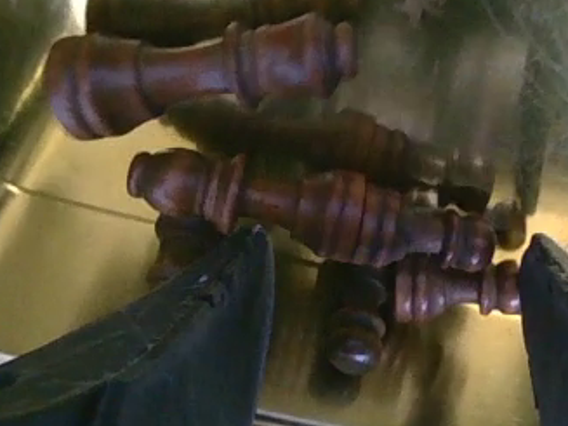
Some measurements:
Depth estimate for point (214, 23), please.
Its depth is about 5.0 in.
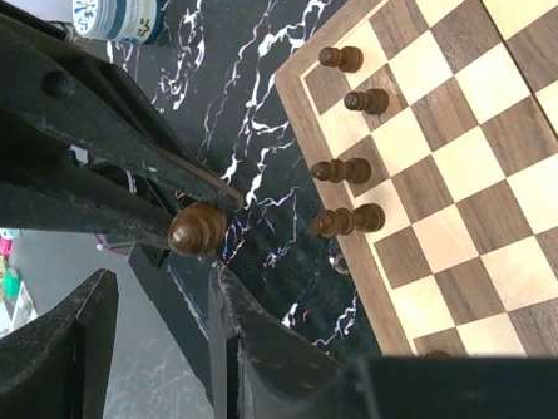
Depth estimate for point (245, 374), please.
Its depth is about 3.1 in.
